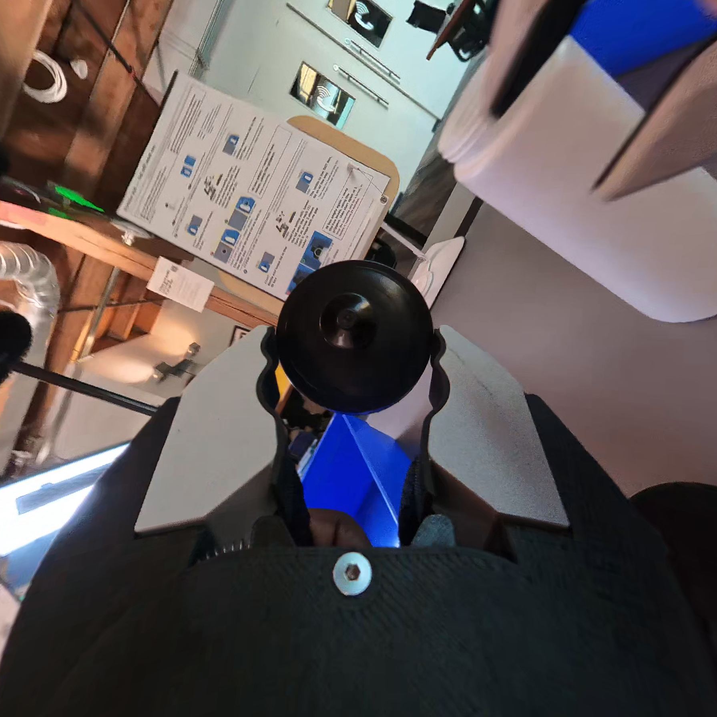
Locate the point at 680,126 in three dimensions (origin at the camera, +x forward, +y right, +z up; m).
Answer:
(0.061, 0.062, 0.045)

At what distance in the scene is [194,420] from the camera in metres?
0.08

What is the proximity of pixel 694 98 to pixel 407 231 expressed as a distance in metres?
2.28

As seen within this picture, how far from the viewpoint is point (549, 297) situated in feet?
1.11

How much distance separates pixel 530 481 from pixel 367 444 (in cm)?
31.4

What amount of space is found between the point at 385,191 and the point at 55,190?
11.940 ft

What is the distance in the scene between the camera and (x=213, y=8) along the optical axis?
357.4 centimetres

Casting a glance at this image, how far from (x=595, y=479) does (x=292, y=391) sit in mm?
1956

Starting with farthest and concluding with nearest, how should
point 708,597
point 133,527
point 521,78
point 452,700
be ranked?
1. point 708,597
2. point 521,78
3. point 133,527
4. point 452,700

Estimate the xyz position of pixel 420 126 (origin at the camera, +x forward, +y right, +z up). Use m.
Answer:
(4.487, 0.885, 3.296)

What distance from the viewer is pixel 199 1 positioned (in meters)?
3.56

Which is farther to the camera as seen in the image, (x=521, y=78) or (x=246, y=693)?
(x=521, y=78)

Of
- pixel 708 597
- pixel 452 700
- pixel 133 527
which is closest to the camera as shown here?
pixel 452 700

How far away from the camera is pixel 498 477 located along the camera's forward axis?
0.07m

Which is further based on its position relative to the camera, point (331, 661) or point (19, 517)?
point (19, 517)

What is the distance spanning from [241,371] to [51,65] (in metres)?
3.69

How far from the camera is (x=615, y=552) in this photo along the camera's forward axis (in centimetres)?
5.7

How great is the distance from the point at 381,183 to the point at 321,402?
55.6 cm

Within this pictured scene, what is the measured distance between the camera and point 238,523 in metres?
0.07

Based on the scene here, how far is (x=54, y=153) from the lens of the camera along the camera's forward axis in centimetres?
307.6

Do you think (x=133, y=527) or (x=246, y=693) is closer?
(x=246, y=693)

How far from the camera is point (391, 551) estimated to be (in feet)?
0.17

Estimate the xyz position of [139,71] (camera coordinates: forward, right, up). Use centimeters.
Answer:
(330.4, -230.0, 302.9)
